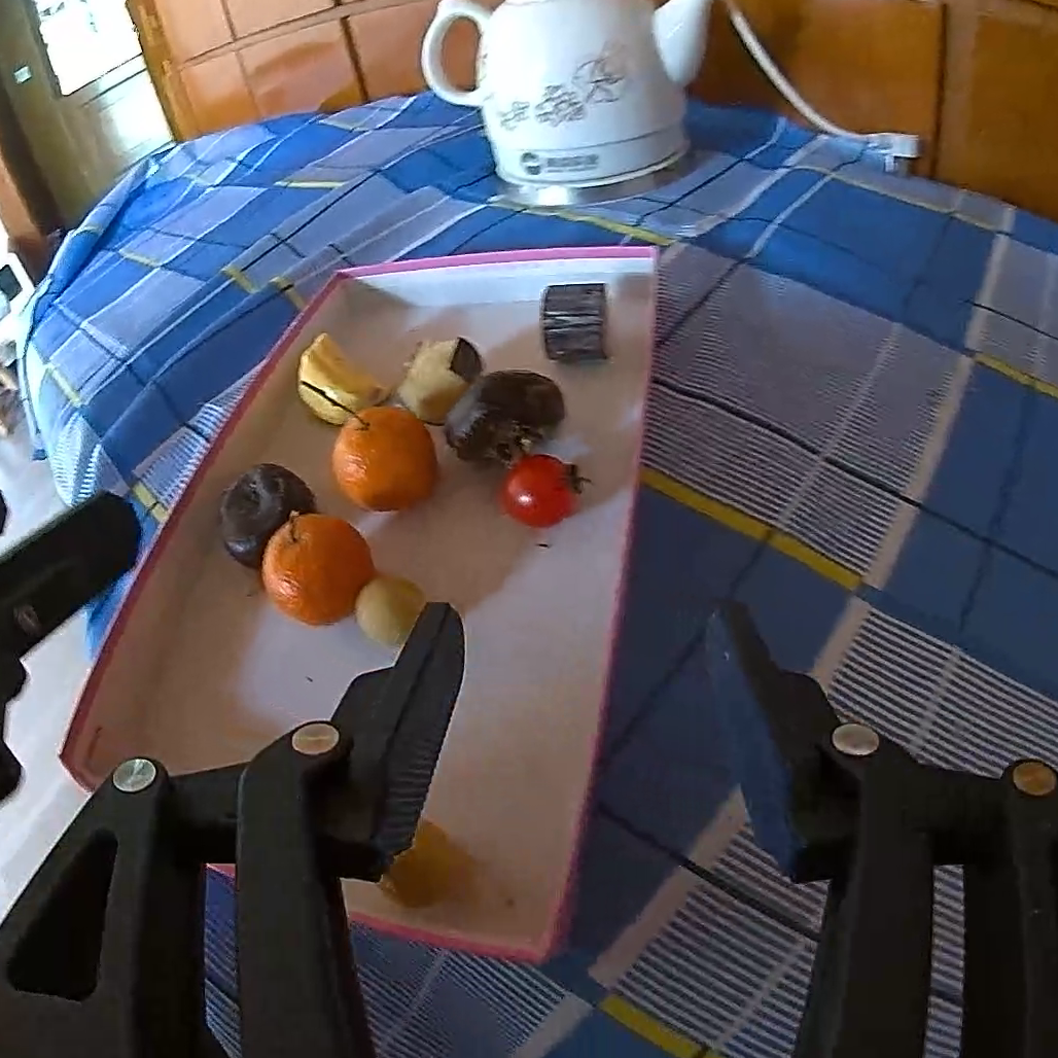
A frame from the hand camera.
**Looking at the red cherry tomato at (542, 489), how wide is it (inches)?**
1.0 in

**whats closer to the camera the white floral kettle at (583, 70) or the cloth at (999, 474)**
the cloth

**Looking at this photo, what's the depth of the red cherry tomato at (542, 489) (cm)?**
21.8 cm

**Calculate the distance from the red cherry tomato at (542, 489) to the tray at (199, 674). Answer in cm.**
15.5 cm

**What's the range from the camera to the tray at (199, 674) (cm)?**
20.2 cm

